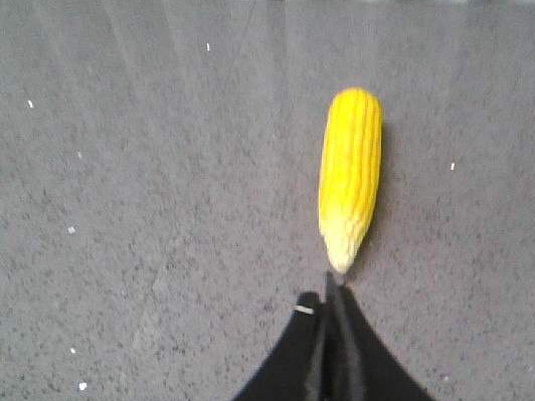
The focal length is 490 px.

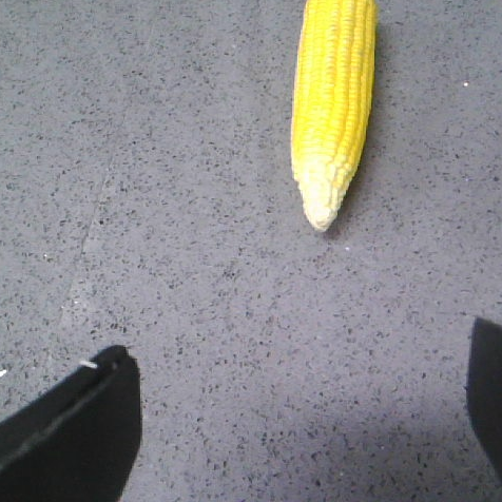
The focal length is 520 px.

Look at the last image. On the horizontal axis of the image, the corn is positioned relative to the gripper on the right.
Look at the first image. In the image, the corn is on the right.
